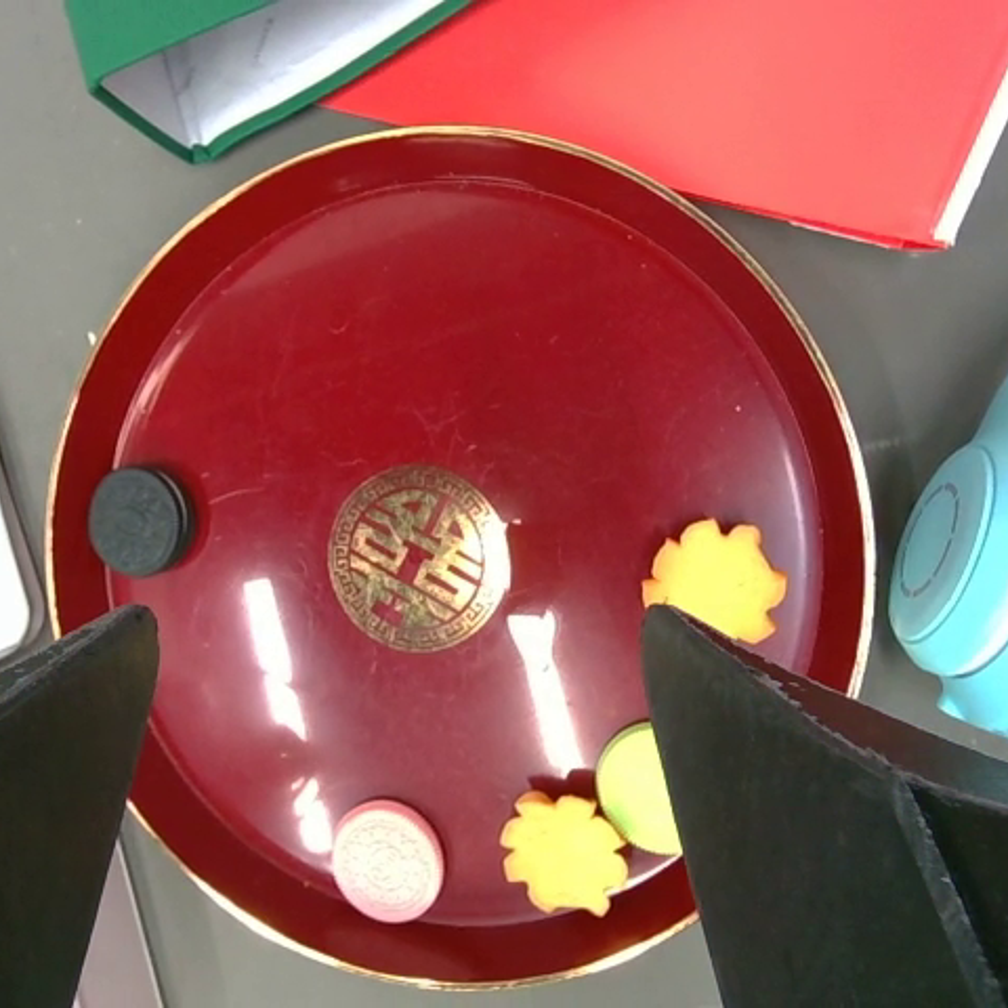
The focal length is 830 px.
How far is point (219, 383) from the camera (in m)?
0.33
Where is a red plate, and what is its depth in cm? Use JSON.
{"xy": [271, 271], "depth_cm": 32.4}
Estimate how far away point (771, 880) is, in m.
0.10
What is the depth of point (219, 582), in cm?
33.5
